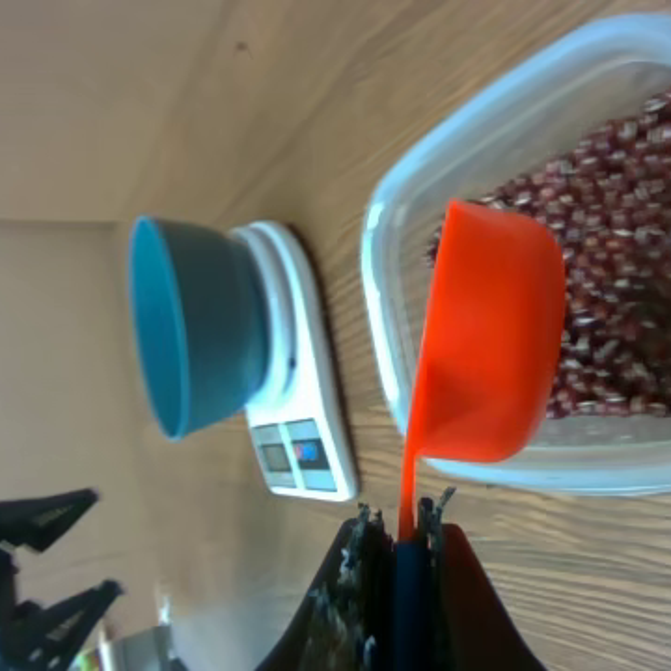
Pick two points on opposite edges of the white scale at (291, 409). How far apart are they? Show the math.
Actual size ≈ 21.4 cm
Opposite edges: (255, 222), (311, 498)
Size in pixels = √((311 - 255)² + (498 - 222)²) = 282 px
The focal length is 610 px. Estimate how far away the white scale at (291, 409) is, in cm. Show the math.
Distance = focal length · actual size / size in pixels = 610 · 21.4 / 282 = 46.3 cm
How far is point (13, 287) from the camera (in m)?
1.014
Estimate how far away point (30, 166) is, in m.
0.797
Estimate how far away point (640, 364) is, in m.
0.194
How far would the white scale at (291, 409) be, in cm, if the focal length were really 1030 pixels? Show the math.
Distance = focal length · actual size / size in pixels = 1030 · 21.4 / 282 = 78.2 cm
